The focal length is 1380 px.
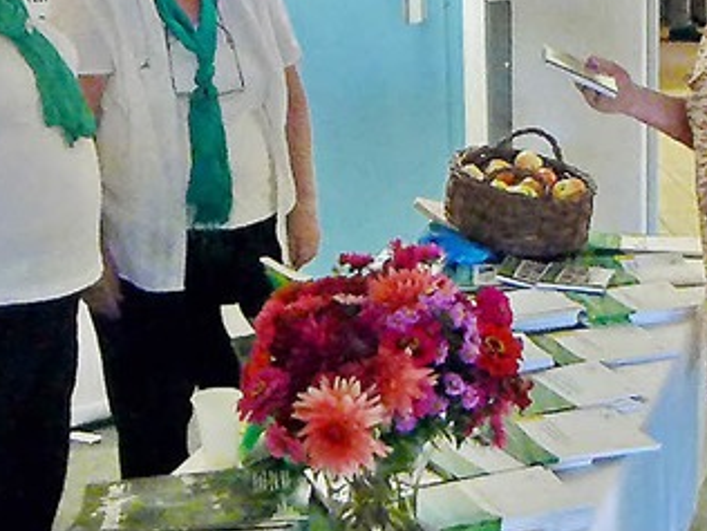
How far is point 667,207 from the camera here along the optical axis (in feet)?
18.1

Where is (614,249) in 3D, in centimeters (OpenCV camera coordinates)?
(45, -3, 234)

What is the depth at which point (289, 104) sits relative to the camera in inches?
98.2

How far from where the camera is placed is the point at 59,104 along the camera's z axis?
1.93 metres

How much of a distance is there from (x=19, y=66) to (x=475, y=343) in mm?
862

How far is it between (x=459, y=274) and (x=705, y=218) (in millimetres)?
429

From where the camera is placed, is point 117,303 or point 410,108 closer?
point 117,303

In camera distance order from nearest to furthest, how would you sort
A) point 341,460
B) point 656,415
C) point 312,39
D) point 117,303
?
1. point 341,460
2. point 656,415
3. point 117,303
4. point 312,39

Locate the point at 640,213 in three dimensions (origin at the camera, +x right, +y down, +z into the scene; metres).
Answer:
(0.71, -0.13, 3.38)

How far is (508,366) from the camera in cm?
135

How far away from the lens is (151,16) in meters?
2.21

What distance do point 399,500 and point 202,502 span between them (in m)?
0.21

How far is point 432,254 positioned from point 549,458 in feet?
0.94

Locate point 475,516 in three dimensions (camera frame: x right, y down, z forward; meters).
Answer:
(0.12, 0.25, 1.40)

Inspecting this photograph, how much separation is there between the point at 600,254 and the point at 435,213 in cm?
31

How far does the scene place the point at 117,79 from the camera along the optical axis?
2204 millimetres

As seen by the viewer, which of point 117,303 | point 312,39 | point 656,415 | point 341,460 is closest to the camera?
point 341,460

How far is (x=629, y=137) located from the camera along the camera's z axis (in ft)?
10.8

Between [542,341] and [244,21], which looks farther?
[244,21]

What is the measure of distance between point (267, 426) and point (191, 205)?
1.01 meters

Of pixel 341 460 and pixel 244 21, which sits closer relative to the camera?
pixel 341 460

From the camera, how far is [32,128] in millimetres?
1897

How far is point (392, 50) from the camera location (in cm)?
383
